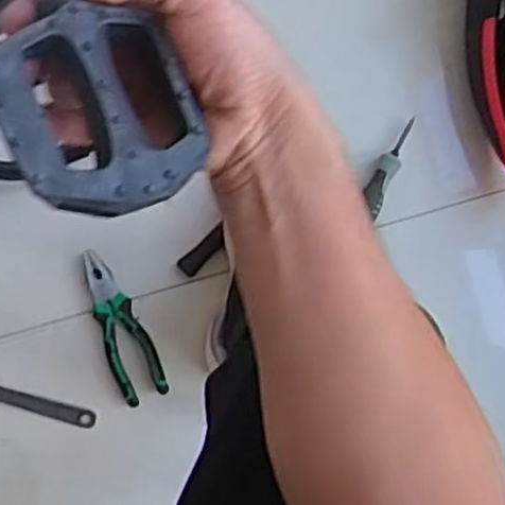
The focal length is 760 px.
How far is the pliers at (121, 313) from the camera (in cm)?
91.4
